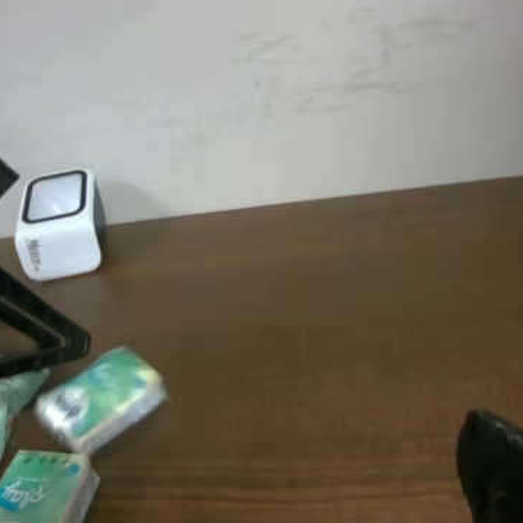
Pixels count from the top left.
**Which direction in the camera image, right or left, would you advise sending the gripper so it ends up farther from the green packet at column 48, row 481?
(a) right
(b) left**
a

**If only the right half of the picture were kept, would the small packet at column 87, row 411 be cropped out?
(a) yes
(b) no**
a

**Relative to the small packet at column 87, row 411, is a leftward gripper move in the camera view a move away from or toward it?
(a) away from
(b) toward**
b

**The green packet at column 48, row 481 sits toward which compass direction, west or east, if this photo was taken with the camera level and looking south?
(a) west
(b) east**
b

